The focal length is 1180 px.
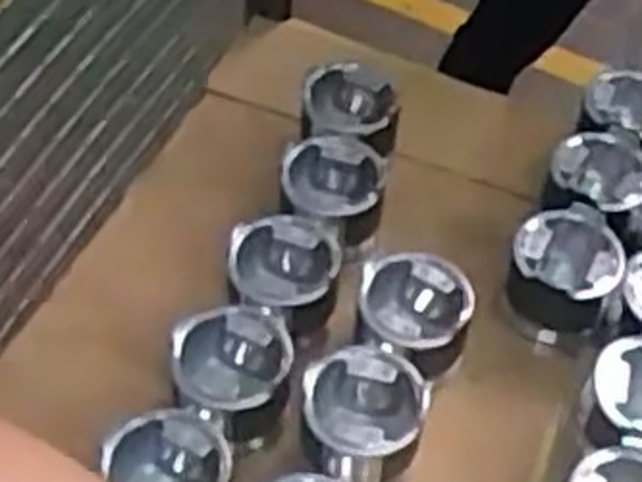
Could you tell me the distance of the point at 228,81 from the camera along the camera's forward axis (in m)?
1.31

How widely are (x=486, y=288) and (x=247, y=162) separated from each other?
0.976ft

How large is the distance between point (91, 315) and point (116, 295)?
0.06m

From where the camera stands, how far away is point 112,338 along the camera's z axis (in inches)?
41.33

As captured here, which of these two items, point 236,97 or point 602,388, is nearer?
point 602,388

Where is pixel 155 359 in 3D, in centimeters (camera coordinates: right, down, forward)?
(-14.4, 10.1, 104.0)

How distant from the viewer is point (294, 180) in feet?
3.73

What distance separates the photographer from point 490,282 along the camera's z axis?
115.9 centimetres

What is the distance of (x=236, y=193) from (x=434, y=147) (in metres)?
0.22

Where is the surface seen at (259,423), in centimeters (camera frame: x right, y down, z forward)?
(-5.0, 14.6, 97.4)

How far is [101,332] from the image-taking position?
1.05 meters

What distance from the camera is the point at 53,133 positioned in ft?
3.32

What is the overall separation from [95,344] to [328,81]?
36.1 centimetres

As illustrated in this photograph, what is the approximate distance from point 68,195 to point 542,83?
1134 millimetres

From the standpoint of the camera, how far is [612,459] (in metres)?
0.94

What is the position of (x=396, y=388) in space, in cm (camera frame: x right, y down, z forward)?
(6.2, 12.0, 98.0)

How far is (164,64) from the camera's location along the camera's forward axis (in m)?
1.17

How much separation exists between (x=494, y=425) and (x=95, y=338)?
0.36 m

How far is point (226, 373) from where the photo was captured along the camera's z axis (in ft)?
3.33
